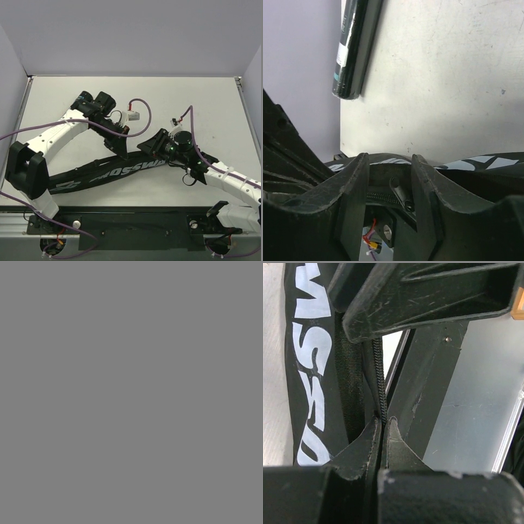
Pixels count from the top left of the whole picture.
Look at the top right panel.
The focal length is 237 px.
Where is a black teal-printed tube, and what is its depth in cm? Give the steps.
Position in the image: (353, 49)
Endpoints: (339, 45), (370, 51)
Size in the image = √((370 - 339)² + (51 - 45)²) = 32 px
Physical size ≈ 6.5 cm
Distance = focal length × physical size / size in the image = 237 × 6.5 / 32 = 48.1 cm
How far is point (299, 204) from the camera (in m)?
0.072
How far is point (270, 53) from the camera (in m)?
0.599
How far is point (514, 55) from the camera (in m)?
0.236
